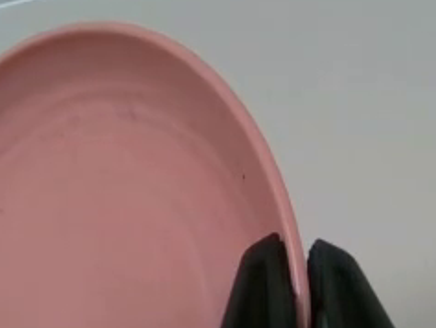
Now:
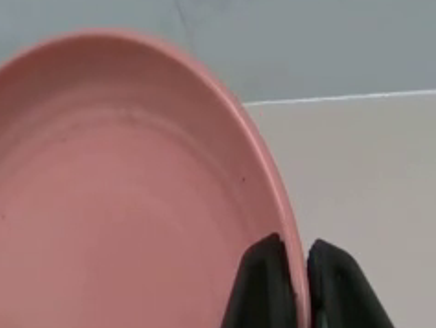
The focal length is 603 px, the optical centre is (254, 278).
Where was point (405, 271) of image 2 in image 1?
[308, 168]
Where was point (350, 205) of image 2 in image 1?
[242, 91]
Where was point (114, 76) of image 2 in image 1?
moved
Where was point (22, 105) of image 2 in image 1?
moved
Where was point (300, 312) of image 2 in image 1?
on the gripper
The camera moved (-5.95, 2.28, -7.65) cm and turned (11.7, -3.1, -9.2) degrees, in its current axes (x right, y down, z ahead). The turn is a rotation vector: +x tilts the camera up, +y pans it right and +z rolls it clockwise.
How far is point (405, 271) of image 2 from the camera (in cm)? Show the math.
Same point in image 1: (308, 168)
Lens distortion: small
Without the rotation = (308, 168) rotated by (-11.7, 3.1, 9.2) degrees = (347, 304)
Parallax in x = 347 − 405 = -58 px
Pixels from centre = 347 − 254 = 93 px
Depth = (focal length × move right − pixels from centre × move ahead) ÷ parallax = (603 × (-5.95) − 93 × (-7.65)) ÷ (-58) = (-3587.85 − (-711.45)) ÷ (-58) = -2876.4 ÷ (-58) = 49.6 cm
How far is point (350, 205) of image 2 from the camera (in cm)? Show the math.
Same point in image 1: (242, 91)
Lens distortion: small
Without the rotation = (242, 91) rotated by (-11.7, 3.1, 9.2) degrees = (294, 222)
Parallax in x = 294 − 350 = -56 px
Pixels from centre = 294 − 254 = 40 px
Depth = (focal length × move right − pixels from centre × move ahead) ÷ parallax = (603 × (-5.95) − 40 × (-7.65)) ÷ (-56) = (-3587.85 − (-306)) ÷ (-56) = -3281.85 ÷ (-56) = 58.6 cm
